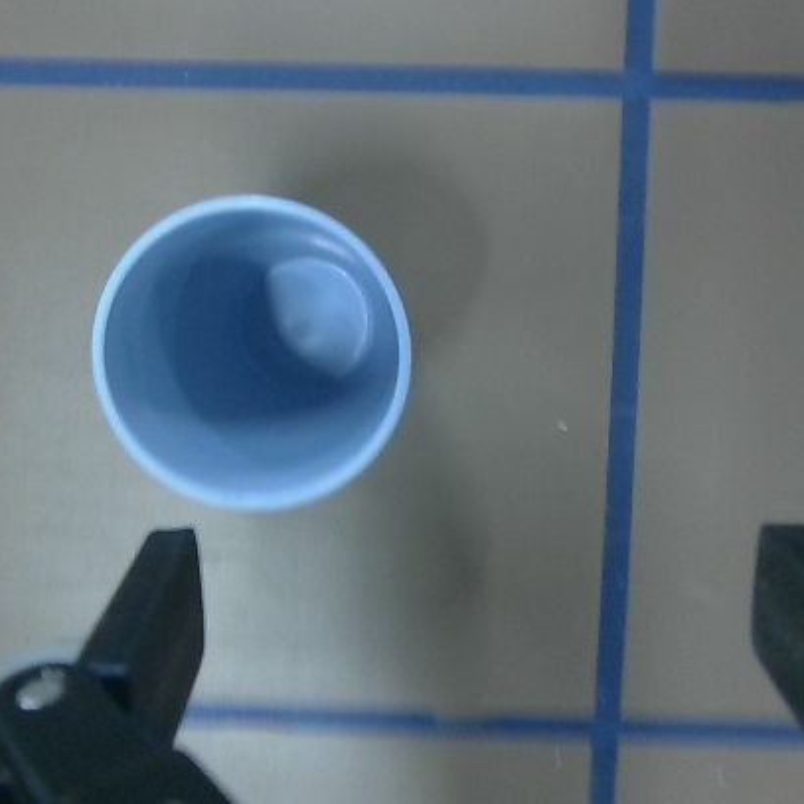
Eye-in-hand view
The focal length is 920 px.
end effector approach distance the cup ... 0.173 meters
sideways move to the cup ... 0.073 meters to the left
